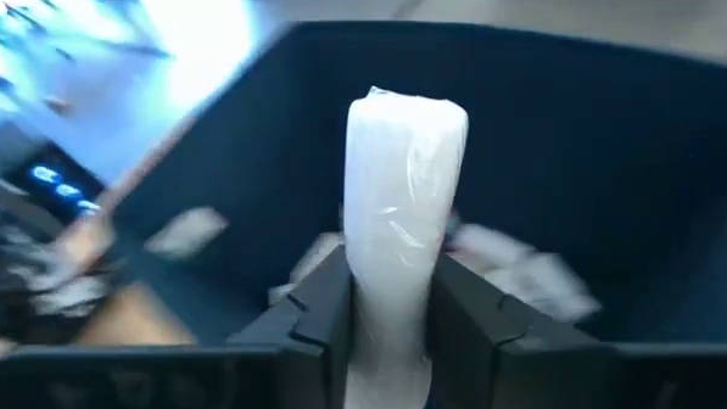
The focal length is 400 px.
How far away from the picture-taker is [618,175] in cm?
33.2

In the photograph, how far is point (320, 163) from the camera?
18.76 inches

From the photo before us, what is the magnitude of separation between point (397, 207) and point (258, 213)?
34.8 cm

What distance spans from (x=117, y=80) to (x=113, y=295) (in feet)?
9.871

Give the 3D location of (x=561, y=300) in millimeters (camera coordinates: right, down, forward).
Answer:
(196, 94, 394)

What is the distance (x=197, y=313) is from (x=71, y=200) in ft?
7.788

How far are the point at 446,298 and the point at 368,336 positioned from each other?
25mm

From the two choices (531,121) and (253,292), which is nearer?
(531,121)

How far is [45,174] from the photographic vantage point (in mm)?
2272

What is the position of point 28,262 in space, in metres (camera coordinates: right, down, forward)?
(-0.455, 0.079, 0.525)

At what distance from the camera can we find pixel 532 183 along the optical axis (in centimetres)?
38.9

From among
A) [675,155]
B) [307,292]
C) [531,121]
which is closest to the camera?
[307,292]

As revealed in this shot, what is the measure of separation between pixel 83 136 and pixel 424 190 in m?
3.169

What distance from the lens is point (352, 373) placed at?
0.100 m

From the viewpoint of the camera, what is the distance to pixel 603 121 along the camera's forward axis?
30.9 centimetres

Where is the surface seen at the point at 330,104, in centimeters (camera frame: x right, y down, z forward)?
(-3.8, -11.4, 45.0)

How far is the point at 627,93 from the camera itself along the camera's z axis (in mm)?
286

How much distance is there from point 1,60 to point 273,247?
13.794 feet

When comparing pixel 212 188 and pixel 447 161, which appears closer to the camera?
pixel 447 161

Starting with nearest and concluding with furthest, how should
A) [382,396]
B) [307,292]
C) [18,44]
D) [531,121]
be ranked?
[307,292]
[382,396]
[531,121]
[18,44]

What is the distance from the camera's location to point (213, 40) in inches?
115.23

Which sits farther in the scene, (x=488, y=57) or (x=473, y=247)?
(x=473, y=247)

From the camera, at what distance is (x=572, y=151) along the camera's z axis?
1.121 ft
